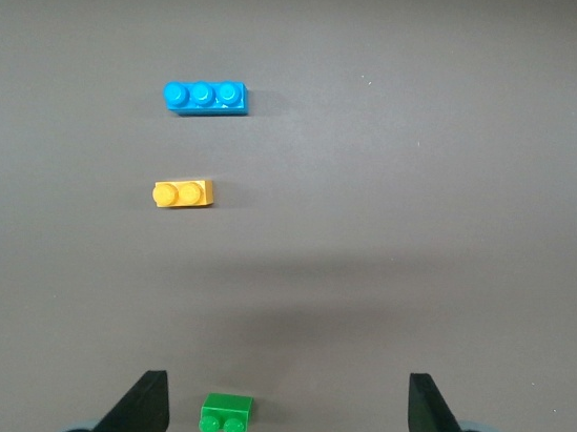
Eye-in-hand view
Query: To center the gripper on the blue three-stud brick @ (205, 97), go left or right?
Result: It's left for the blue three-stud brick @ (205, 97).
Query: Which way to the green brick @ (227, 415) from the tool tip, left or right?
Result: Left for the green brick @ (227, 415).
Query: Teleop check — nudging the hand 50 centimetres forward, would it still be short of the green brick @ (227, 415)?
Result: no
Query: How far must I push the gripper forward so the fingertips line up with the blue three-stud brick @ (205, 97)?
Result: Still 33.5 centimetres.
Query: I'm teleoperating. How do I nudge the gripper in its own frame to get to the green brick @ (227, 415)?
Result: It's 10.8 centimetres to the left, 21.8 centimetres down and 35.2 centimetres forward in the gripper's frame.
